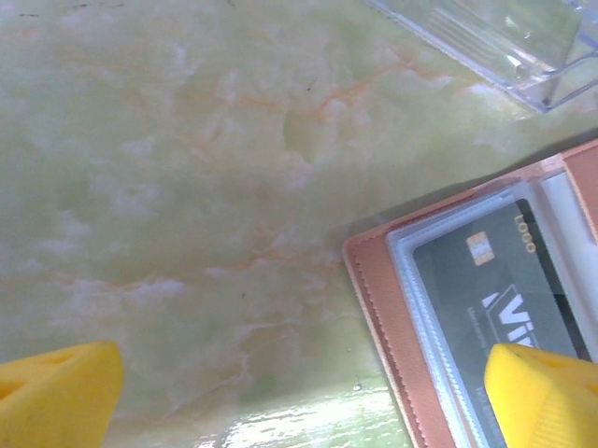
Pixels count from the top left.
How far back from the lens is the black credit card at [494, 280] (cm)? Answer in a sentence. The range from the camera to the black credit card at [494, 280] is 13.5 centimeters.
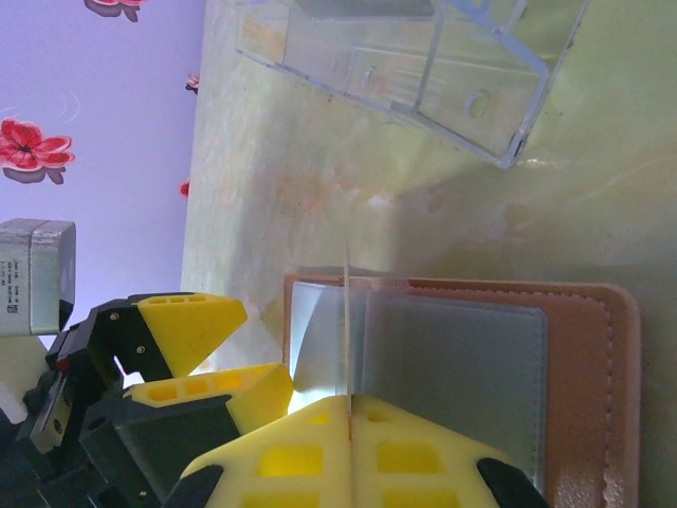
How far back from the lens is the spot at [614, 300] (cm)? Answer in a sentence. The range from the camera to the spot at [614, 300] is 7.0 centimeters.
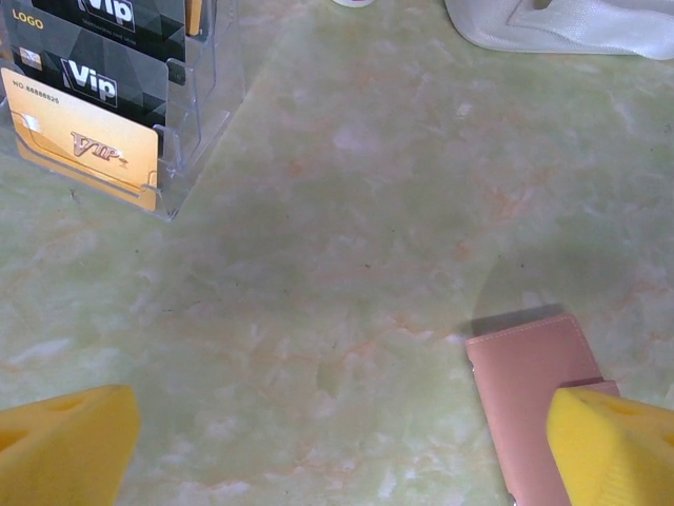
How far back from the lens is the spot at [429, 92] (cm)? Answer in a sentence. The range from the camera to the spot at [429, 92] is 30.7 centimeters.
